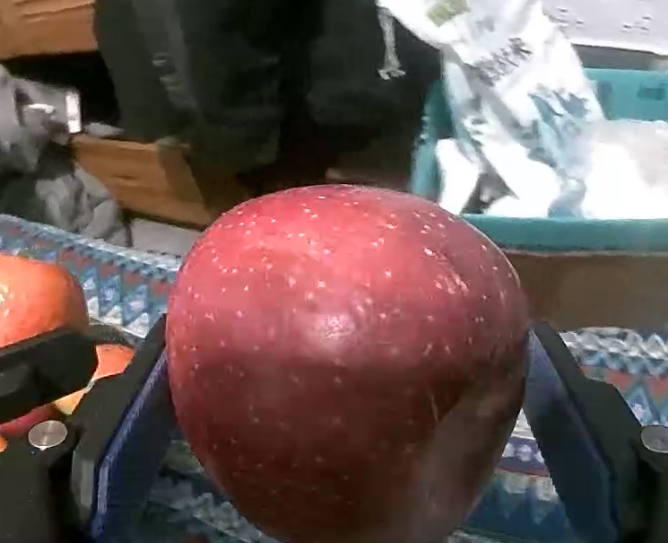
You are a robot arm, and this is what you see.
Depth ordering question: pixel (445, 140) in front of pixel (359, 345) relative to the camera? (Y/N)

N

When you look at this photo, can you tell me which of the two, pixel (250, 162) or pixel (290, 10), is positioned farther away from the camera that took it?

pixel (250, 162)

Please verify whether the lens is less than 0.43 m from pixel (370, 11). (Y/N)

N

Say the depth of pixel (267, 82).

0.654 m

